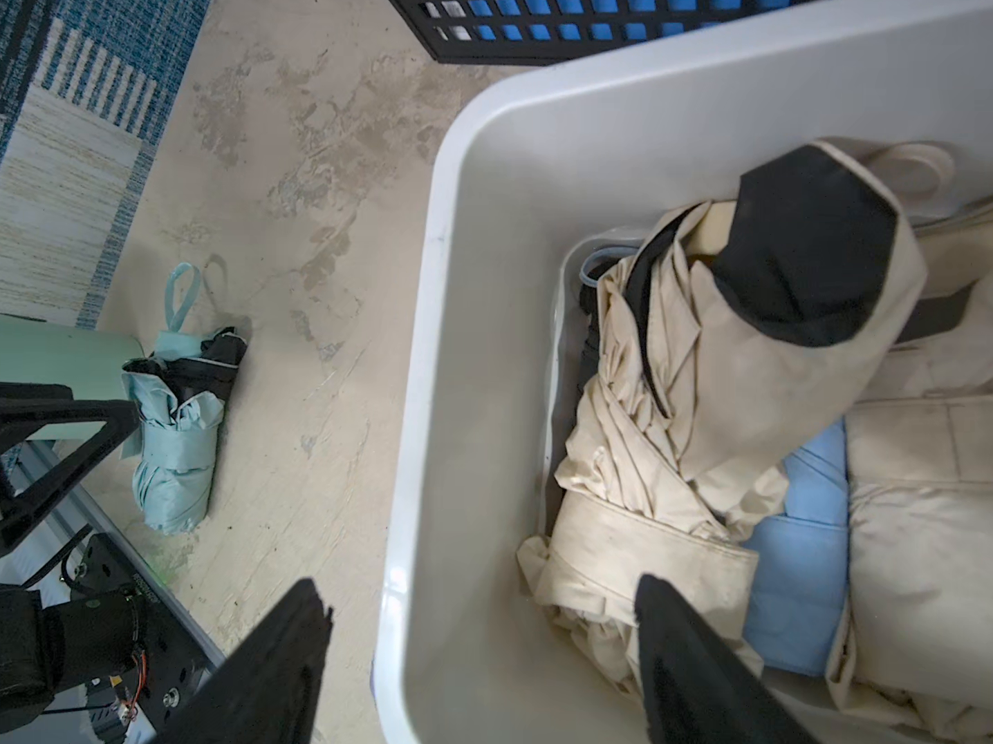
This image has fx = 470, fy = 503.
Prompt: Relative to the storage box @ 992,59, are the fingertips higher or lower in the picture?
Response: lower

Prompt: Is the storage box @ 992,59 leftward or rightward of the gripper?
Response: right

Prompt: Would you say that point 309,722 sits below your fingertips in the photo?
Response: yes

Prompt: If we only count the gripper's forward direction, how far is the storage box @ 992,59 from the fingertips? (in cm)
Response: around 7.7 cm

